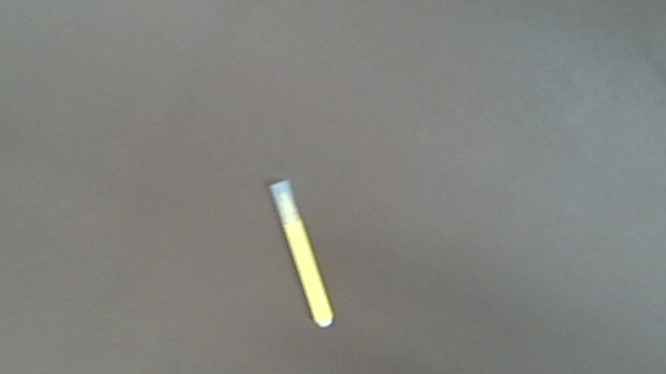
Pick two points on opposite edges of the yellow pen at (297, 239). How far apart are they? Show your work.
True size ≈ 13.4 cm
Edges: (278, 181), (326, 325)
Size in pixels = √((326 − 278)² + (325 − 181)²) = 152 px
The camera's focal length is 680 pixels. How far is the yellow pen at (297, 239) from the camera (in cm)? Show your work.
Depth = focal length × true size / size in pixels = 680 × 13.4 / 152 = 59.9 cm
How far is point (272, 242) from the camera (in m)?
0.575
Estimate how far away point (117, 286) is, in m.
0.589
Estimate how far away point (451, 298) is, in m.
0.583
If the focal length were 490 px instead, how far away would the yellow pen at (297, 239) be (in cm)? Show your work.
Depth = focal length × true size / size in pixels = 490 × 13.4 / 152 = 43.2 cm
